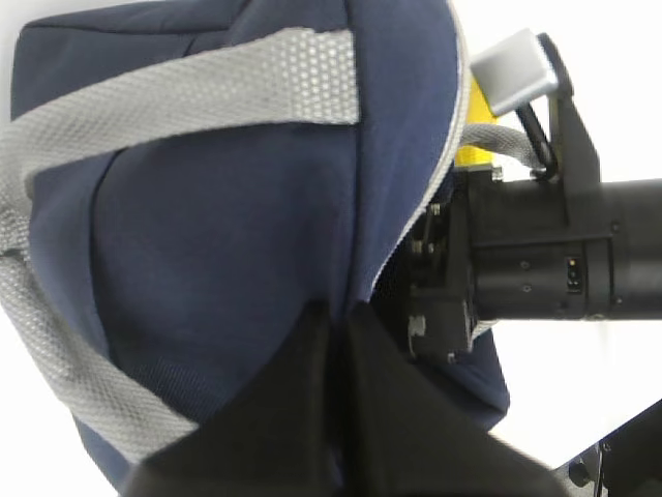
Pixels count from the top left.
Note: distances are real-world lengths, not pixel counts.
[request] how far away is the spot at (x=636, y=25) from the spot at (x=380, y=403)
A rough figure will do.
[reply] 490 mm.
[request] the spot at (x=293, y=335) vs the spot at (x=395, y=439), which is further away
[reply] The spot at (x=293, y=335).
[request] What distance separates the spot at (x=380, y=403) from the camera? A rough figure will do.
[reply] 76 mm.
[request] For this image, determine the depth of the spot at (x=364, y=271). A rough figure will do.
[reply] 111 mm.
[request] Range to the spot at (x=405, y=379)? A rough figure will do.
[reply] 83 mm.
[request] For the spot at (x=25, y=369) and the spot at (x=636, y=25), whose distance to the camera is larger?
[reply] The spot at (x=636, y=25).
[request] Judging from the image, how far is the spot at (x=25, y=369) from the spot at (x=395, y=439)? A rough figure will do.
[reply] 278 mm.
